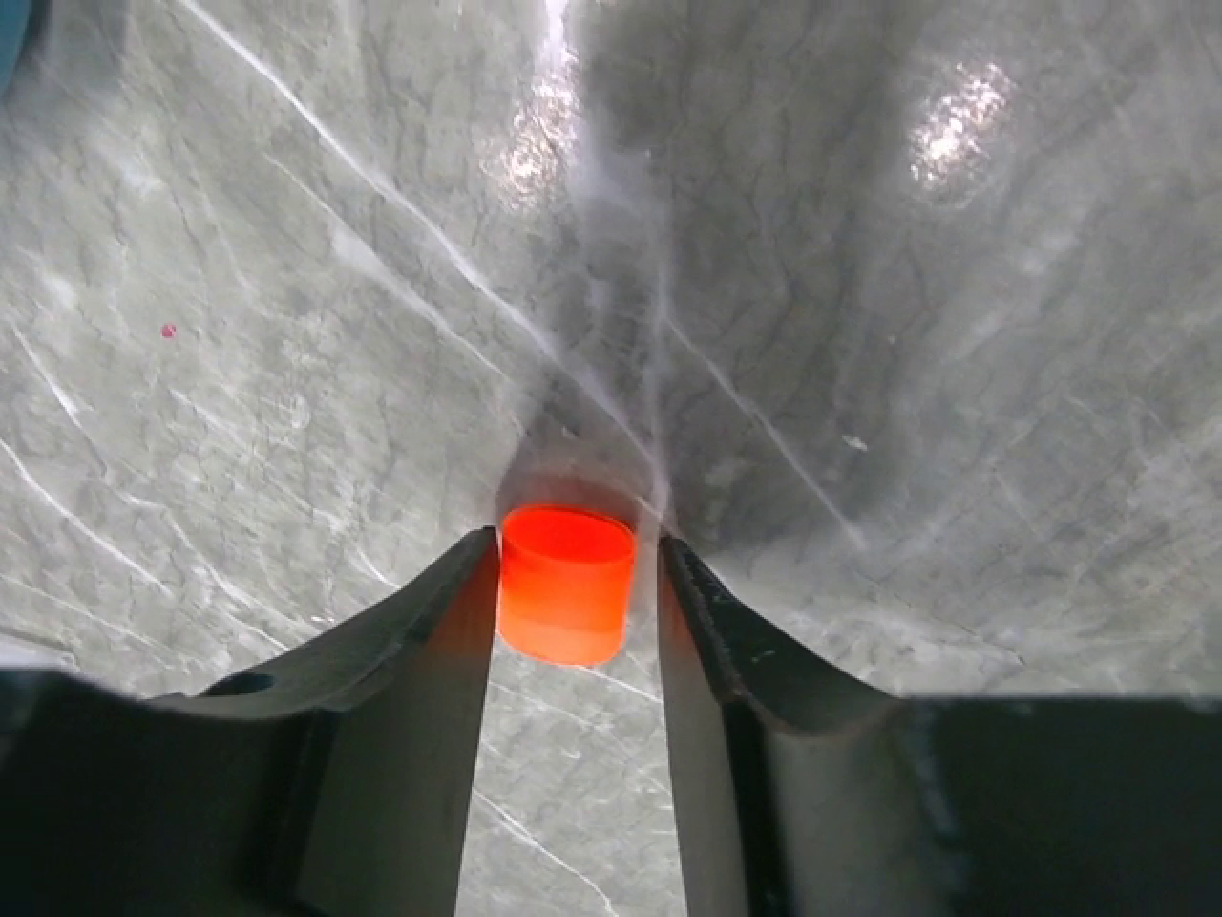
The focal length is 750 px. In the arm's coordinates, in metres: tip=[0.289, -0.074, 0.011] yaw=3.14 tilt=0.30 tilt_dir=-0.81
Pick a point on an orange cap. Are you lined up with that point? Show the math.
Orange cap: pixel (566, 558)
Going straight down, the gripper lands at: (578, 552)
Gap right in the picture ≈ 0.000 m
Gap up in the picture ≈ 0.006 m
Picture right, in the arm's axes = (cos(yaw), sin(yaw)) = (cos(3.14), sin(3.14)) = (-1.000, 0.002)
Picture up, in the arm's axes = (-sin(yaw), cos(yaw)) = (-0.002, -1.000)
Move = gap right × picture right + gap up × picture up = 0.000 × (-1.000, 0.002) + 0.006 × (-0.002, -1.000) = (0.000, -0.006) m
Target = tip + move = (0.289, -0.074) + (0.000, -0.006) = (0.289, -0.080) m
Distance to move = √(0.000² + (-0.006)²) = 0.006 m
Lined up (within 0.02 m)? 0.006 < 0.02, so yes
